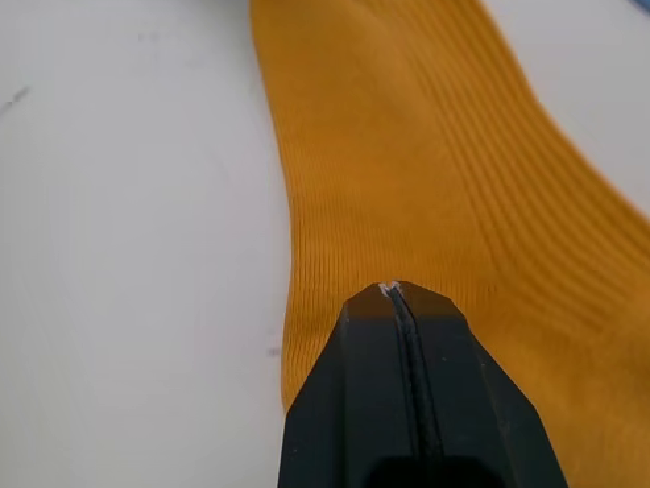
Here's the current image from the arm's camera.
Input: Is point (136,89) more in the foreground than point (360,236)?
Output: No.
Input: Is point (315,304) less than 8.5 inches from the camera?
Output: Yes.
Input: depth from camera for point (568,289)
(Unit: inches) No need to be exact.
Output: Roughly 4 inches.
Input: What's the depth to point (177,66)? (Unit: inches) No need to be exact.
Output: Roughly 6 inches.
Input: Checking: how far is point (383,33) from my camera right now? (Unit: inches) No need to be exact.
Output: Roughly 6 inches.
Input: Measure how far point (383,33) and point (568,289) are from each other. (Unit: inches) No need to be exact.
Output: Roughly 4 inches.
